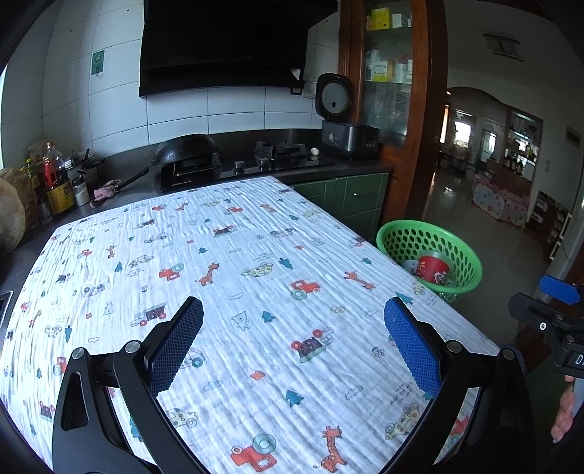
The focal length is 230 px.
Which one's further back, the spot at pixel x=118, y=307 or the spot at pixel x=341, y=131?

The spot at pixel x=341, y=131.

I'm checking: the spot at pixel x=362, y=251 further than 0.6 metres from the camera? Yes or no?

No.

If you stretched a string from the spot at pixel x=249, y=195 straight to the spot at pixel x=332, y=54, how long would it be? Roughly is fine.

1.27 metres.

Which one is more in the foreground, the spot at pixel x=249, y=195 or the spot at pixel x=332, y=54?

The spot at pixel x=249, y=195.

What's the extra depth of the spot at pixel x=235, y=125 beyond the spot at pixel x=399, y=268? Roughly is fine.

0.75 metres.

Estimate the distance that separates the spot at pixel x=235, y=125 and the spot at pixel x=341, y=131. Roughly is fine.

0.57 metres.

